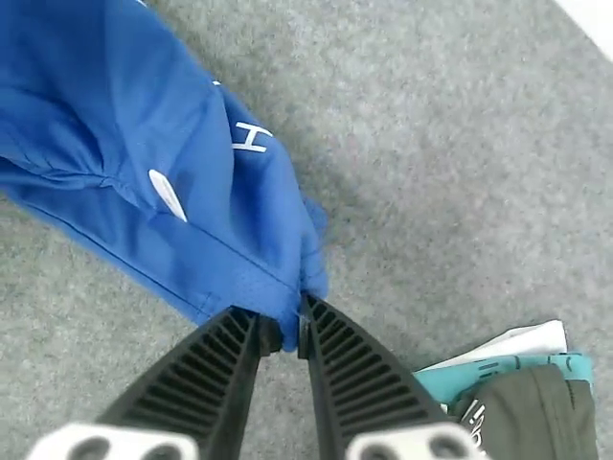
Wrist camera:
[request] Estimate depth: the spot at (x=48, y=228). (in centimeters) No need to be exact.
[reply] 25 centimeters
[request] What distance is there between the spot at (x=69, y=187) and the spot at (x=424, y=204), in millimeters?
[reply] 226 millimeters
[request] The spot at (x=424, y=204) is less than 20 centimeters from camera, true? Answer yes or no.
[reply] no
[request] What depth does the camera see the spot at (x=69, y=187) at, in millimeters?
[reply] 216 millimeters
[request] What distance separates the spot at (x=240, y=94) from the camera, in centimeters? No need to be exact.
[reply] 28 centimeters
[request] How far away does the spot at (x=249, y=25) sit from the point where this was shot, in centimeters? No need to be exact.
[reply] 28 centimeters
